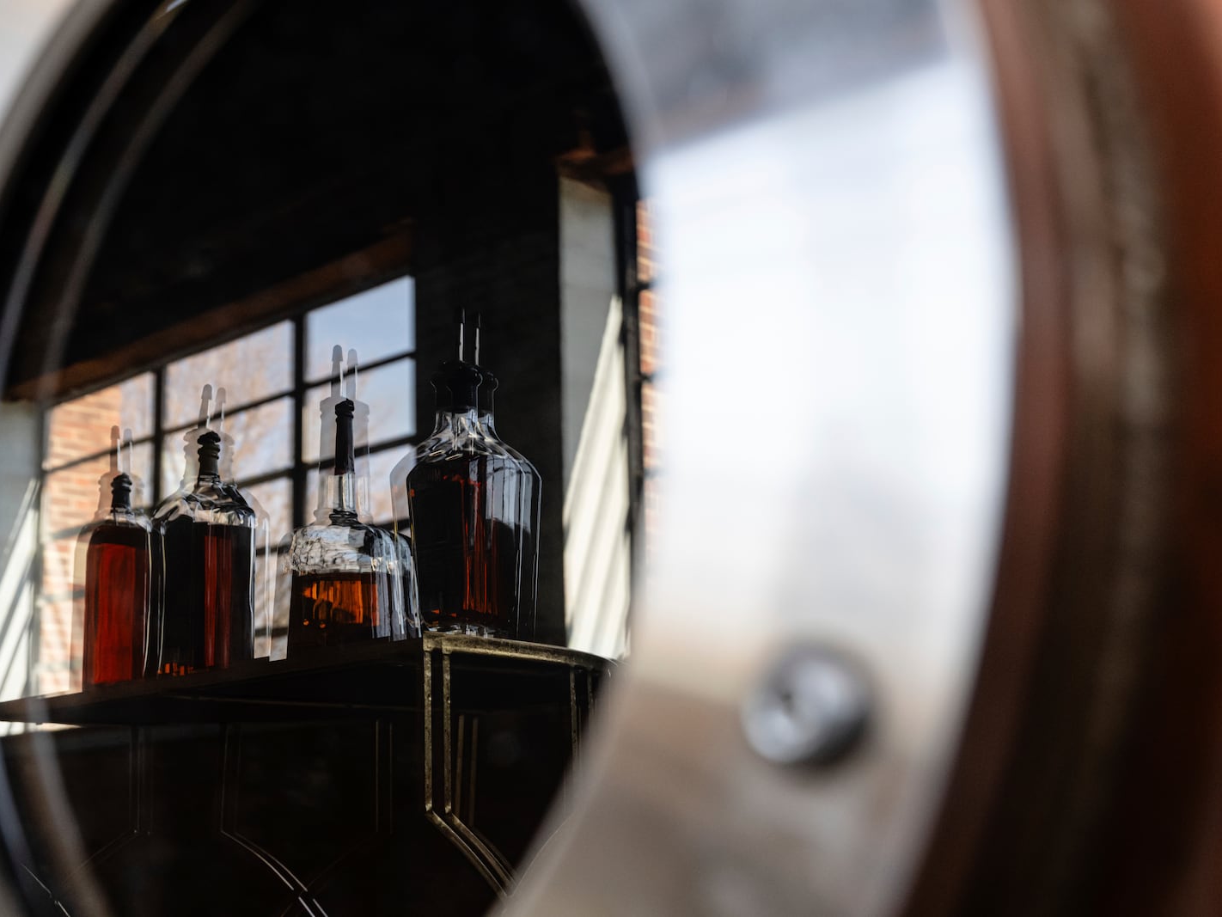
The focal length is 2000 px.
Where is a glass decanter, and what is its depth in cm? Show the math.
Position in the image: (469, 517)
Endpoints: (452, 360), (479, 635)
Apparent span = sqrt((479 - 452)^2 + (635 - 360)^2) = 276 px
Physical span: about 25.3 cm
Depth = focal length * physical span / apparent span = 2000 * 25.3 / 276 = 183.3 cm
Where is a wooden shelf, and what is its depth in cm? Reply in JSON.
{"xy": [320, 683], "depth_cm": 171.6}
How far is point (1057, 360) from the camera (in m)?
0.967
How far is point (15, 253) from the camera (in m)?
1.368
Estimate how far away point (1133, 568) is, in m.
0.978
